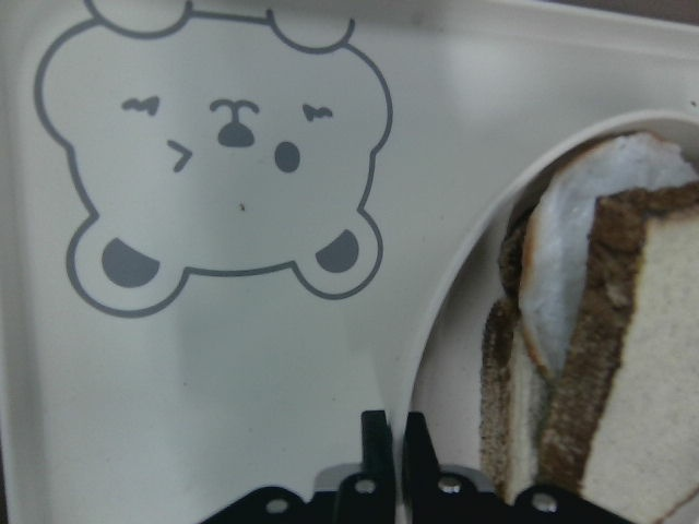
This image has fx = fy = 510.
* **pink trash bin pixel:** not visible
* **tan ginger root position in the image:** tan ginger root not found
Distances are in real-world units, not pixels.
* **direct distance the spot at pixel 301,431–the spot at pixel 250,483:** 1.0 inches
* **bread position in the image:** 646,360
